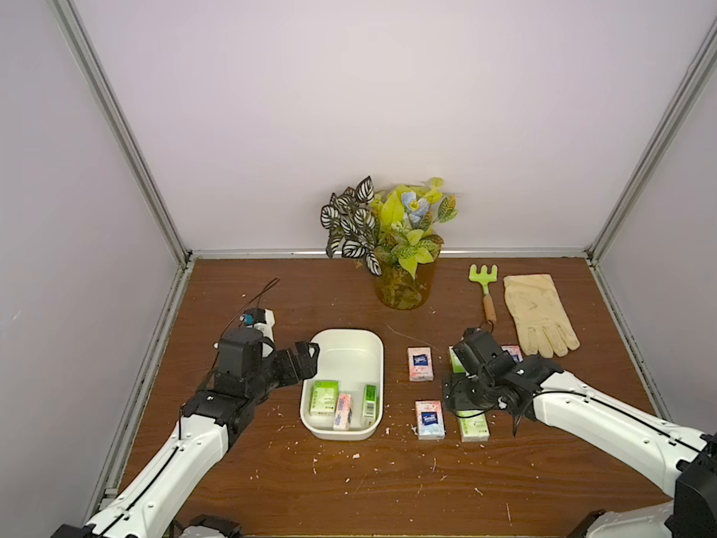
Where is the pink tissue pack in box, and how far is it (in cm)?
(431, 423), 89.1 cm
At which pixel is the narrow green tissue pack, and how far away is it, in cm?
(370, 415), 87.0 cm
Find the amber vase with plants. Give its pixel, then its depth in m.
(394, 228), 0.982 m
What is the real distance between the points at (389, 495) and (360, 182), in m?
0.65
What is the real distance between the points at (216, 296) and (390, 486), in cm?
64.6
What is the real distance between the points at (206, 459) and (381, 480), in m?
0.41
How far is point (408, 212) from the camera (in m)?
0.99
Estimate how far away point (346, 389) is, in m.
0.96
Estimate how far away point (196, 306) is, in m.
1.14
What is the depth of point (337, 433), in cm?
85.4
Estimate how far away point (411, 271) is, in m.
0.95
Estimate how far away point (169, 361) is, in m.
1.03
